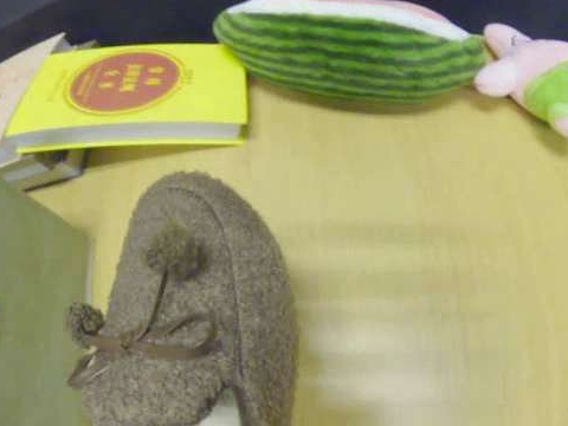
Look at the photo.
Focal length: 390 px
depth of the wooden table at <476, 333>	30.4 cm
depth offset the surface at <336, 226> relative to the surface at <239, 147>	-7.5 cm
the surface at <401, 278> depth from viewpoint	34.2 cm
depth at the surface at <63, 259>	34.3 cm
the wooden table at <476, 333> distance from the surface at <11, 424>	40.0 cm
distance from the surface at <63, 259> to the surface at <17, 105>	24.4 cm
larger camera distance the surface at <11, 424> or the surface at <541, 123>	The surface at <541, 123>
